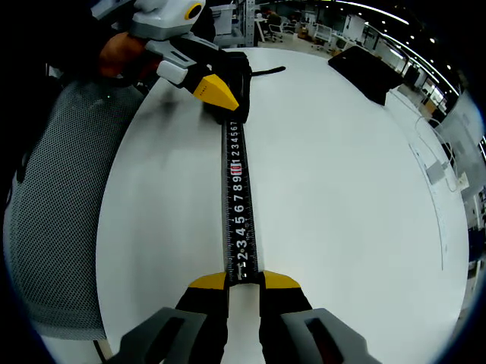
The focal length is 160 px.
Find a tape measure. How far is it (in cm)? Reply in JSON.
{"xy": [241, 262], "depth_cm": 10.9}
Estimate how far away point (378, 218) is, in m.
0.138
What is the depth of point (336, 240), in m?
0.133
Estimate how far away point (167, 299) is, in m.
0.112
